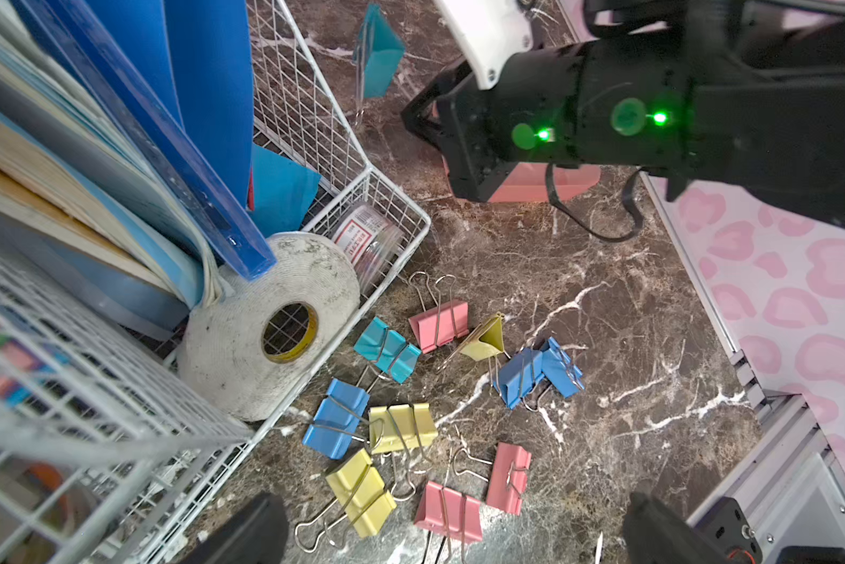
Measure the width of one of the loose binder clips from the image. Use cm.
5.4 cm

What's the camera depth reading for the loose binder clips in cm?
29.6 cm

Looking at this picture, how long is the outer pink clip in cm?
5.5 cm

